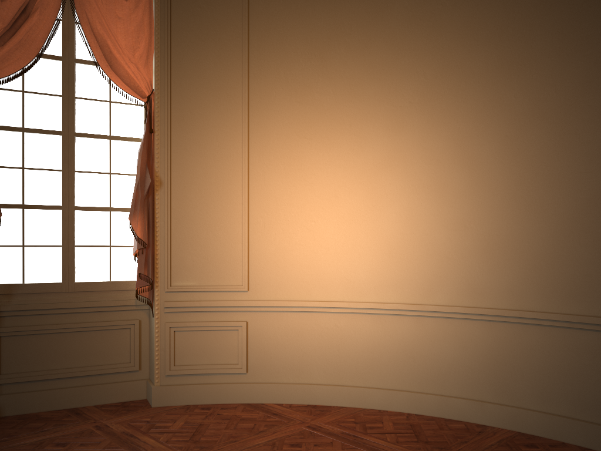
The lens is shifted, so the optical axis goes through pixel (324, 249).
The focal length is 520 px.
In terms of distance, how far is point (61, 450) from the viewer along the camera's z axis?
3456 millimetres

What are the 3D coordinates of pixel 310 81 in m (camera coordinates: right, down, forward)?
(-0.12, -1.45, 4.49)

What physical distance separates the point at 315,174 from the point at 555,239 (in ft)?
6.48

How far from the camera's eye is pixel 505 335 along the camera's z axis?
389 centimetres

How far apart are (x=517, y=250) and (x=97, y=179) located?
3.49 metres

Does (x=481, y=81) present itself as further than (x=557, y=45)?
Yes

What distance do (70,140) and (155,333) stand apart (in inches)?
69.7

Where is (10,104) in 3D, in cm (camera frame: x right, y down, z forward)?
(-252, -117, 418)

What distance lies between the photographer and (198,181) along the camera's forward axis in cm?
449

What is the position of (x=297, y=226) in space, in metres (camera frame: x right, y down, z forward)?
(-0.23, -0.20, 4.50)

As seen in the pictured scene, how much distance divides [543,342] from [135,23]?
413 centimetres

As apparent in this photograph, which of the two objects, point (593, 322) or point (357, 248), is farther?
point (357, 248)

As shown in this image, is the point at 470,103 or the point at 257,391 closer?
the point at 470,103

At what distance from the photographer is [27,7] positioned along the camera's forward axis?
3985 millimetres

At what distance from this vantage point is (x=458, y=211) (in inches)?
161

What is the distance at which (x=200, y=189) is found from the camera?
449 cm

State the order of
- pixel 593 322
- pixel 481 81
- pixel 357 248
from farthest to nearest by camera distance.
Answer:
pixel 357 248
pixel 481 81
pixel 593 322

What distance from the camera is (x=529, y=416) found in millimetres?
3758

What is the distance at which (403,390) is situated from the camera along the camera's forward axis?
14.0ft

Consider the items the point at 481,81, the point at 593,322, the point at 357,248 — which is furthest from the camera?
the point at 357,248

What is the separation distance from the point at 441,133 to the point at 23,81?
134 inches

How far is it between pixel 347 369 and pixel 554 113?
8.40 ft

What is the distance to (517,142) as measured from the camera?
3.84 m
